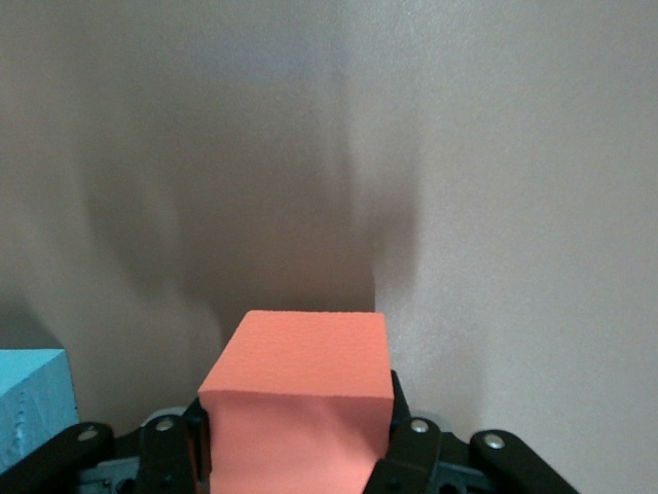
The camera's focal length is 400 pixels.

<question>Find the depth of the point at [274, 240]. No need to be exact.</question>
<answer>18 centimeters</answer>
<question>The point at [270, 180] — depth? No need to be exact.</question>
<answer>17 centimeters</answer>
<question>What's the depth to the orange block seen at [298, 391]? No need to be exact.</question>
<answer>12 centimeters</answer>
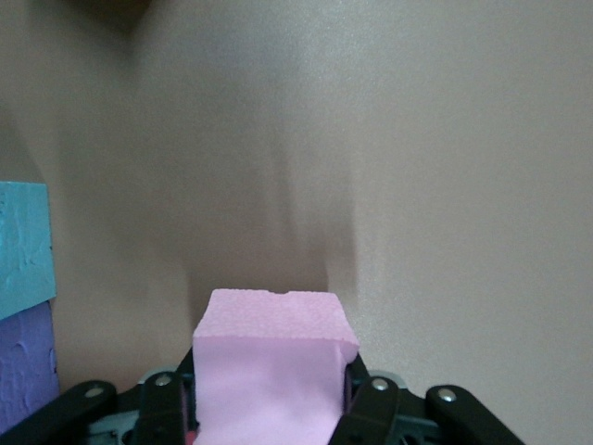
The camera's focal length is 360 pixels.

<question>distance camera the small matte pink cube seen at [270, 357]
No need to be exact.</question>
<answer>13 centimeters</answer>
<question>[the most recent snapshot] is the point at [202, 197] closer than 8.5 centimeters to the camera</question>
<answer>no</answer>
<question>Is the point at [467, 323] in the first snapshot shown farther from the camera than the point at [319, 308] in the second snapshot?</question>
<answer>yes</answer>
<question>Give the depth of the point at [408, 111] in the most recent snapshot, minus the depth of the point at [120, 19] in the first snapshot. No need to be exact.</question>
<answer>3 centimeters</answer>
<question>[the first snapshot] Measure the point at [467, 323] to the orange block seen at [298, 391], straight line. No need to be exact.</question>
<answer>10 centimeters</answer>
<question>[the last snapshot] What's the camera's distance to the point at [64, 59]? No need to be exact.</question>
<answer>18 centimeters</answer>
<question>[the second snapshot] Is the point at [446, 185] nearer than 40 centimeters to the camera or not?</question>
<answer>yes</answer>
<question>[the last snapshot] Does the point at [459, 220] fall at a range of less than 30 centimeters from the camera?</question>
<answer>yes</answer>
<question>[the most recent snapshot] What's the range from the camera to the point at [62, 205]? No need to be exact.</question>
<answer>18 centimeters</answer>
